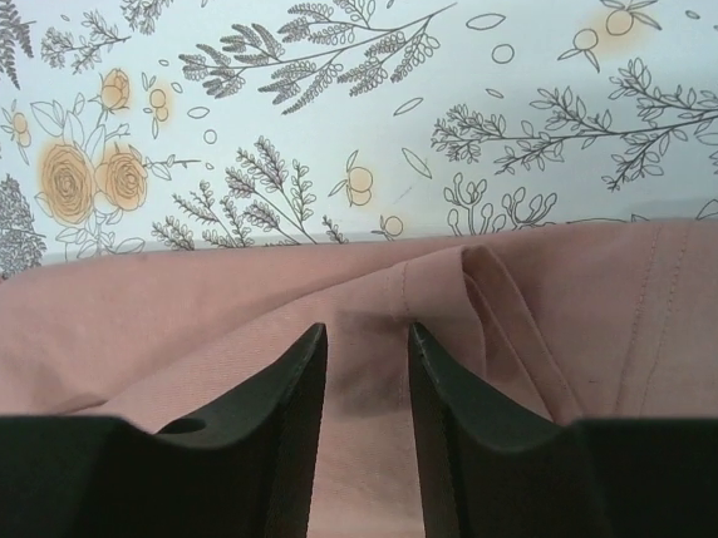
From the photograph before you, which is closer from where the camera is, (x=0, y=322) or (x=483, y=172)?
(x=483, y=172)

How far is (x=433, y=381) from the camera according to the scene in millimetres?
97

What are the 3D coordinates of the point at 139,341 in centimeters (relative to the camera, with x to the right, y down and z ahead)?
(-9.6, 3.2, 21.7)

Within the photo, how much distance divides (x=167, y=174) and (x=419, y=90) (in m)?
0.117

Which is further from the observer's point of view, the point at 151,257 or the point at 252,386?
the point at 151,257

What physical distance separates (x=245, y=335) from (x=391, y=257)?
59 mm

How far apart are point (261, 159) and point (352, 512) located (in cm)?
13.5

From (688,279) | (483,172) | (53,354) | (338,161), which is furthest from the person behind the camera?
(53,354)

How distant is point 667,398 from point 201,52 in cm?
20.1

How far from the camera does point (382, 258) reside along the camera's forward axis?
167 mm

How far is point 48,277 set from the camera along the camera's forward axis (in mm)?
235

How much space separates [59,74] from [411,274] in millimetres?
201

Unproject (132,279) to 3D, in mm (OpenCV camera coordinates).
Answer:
(-98, 4, 215)

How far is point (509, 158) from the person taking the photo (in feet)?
0.494

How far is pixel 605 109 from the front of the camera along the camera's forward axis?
137 millimetres

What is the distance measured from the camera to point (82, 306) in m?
0.227

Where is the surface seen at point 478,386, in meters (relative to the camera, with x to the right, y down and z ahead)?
(0.023, 0.023, 0.094)

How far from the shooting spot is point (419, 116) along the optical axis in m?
0.161

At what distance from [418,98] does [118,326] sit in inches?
6.37

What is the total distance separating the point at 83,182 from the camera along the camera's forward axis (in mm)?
238

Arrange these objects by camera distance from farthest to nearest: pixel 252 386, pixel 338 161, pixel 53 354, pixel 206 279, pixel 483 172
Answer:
1. pixel 53 354
2. pixel 206 279
3. pixel 338 161
4. pixel 483 172
5. pixel 252 386

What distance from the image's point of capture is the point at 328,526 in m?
0.185

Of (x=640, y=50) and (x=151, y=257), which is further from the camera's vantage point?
(x=151, y=257)
